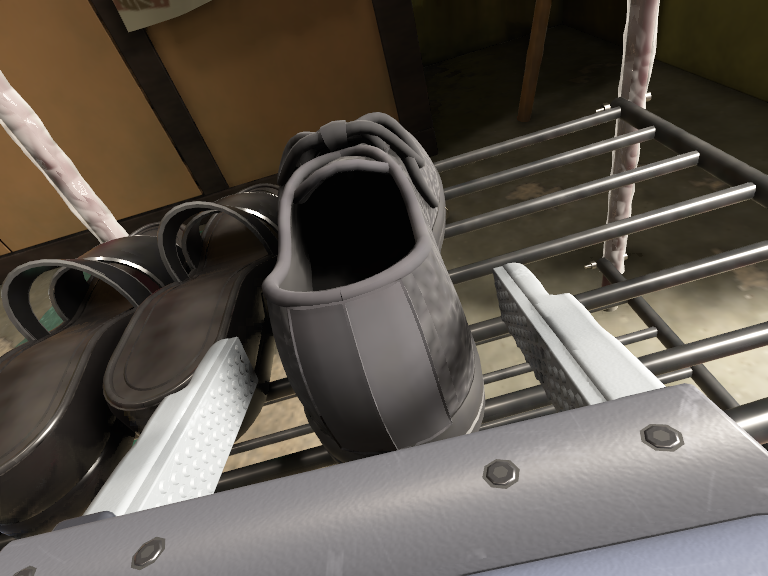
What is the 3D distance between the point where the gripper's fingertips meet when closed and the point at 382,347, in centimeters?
3.4

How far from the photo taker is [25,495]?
165 millimetres

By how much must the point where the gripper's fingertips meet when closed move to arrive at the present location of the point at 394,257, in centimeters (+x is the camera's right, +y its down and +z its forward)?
(1.1, -3.0, 7.8)

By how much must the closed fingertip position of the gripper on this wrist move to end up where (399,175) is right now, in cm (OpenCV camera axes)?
(1.1, -6.0, 2.3)

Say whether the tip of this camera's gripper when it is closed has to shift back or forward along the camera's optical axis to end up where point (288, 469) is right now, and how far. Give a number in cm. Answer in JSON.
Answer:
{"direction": "forward", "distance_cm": 2.8}

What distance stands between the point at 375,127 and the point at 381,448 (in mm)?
138

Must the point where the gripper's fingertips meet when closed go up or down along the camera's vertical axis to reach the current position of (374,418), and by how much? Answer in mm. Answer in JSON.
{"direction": "down", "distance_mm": 25}

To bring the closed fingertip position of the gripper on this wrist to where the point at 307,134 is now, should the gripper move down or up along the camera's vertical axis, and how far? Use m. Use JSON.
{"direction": "up", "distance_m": 0.088}

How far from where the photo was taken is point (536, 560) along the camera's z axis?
0.160 feet

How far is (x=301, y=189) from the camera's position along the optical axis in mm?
184

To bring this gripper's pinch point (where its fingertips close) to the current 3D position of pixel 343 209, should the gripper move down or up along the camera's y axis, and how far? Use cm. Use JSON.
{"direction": "up", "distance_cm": 6.7}

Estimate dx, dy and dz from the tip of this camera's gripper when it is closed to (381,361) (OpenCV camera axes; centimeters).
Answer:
(0.4, 0.7, -3.3)

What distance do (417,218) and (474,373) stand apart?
0.061m

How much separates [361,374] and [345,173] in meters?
0.238

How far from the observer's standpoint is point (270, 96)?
0.784 meters

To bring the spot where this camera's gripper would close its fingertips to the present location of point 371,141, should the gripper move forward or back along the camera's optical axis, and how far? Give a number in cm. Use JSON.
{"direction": "forward", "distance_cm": 4.8}

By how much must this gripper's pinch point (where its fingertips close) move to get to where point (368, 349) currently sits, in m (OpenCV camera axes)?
(0.001, 0.003, -0.034)

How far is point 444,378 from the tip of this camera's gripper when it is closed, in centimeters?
3.3

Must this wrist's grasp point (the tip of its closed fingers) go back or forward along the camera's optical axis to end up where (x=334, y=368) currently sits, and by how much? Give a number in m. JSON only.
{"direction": "back", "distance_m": 0.031}

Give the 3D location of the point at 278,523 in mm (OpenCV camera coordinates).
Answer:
(-14, 32, 60)
